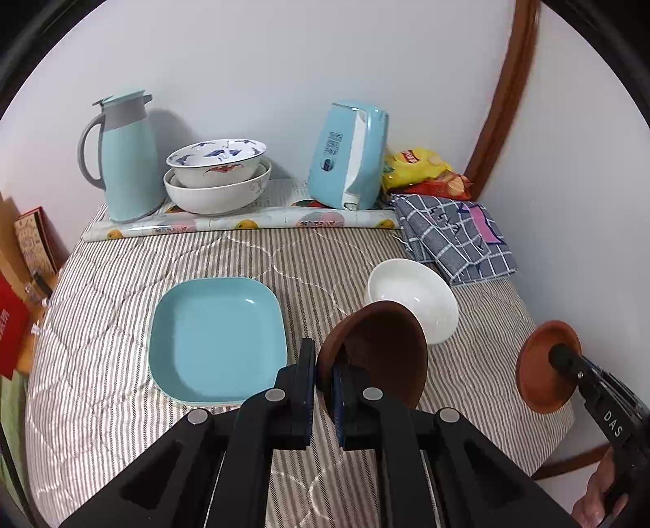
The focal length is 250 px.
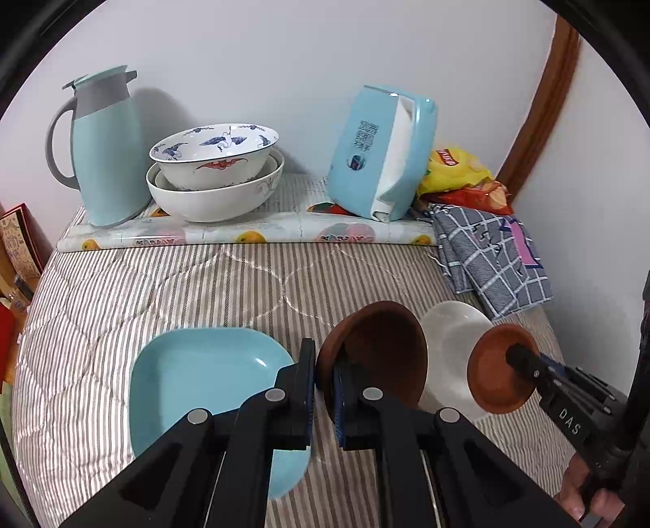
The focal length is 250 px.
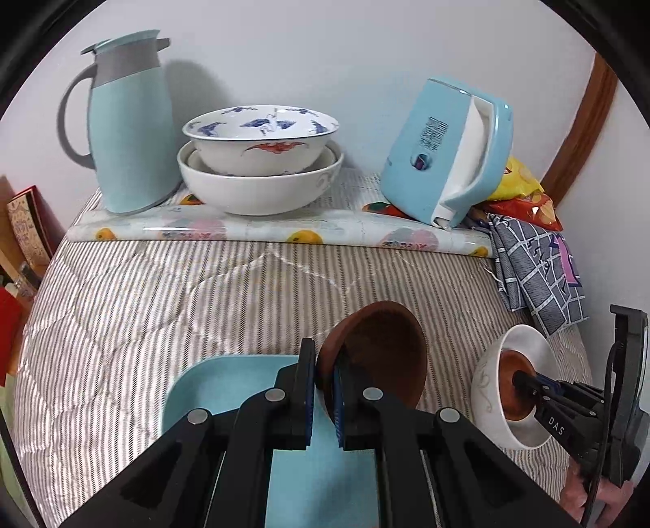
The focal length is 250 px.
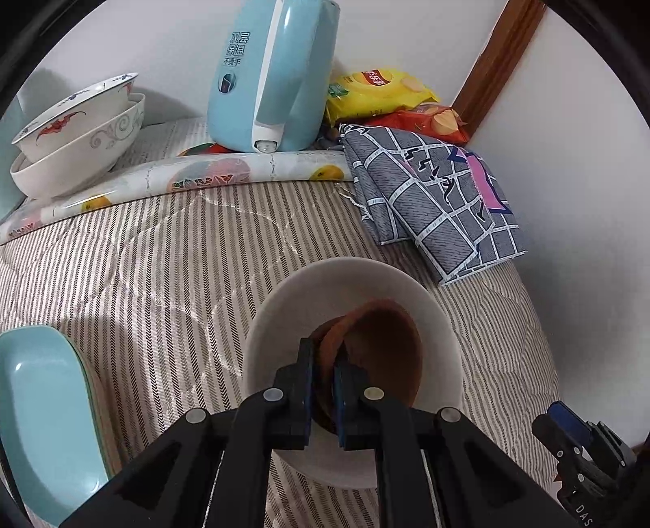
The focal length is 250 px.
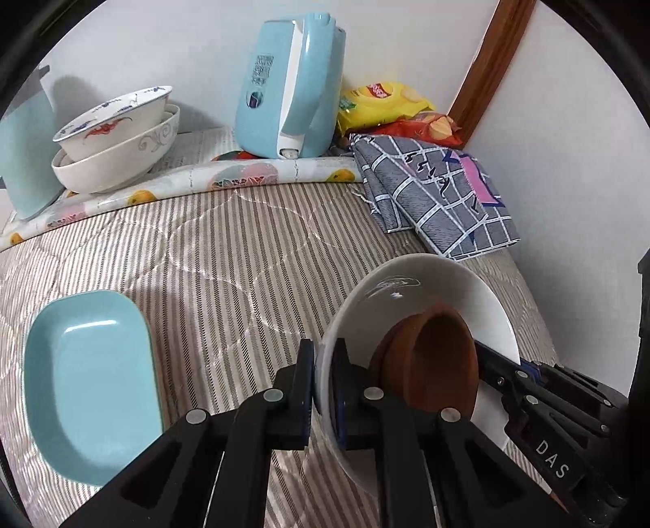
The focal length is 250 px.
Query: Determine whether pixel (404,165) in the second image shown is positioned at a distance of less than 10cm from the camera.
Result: no
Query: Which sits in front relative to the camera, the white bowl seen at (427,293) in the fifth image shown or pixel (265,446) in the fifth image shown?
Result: pixel (265,446) in the fifth image shown
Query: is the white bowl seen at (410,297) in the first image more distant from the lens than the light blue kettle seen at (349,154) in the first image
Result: no
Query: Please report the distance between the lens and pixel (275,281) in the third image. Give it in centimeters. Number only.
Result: 24.1
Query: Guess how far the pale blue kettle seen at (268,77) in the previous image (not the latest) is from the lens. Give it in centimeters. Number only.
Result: 13.9
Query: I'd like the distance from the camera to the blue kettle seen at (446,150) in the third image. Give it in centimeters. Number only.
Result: 24.2
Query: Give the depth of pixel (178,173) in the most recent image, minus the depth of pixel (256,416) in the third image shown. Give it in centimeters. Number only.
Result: 16.8
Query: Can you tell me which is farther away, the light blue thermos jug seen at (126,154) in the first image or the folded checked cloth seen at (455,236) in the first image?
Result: folded checked cloth
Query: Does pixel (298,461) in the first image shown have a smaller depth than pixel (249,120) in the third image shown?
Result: yes
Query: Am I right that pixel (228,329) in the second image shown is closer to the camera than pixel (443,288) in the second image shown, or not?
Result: yes
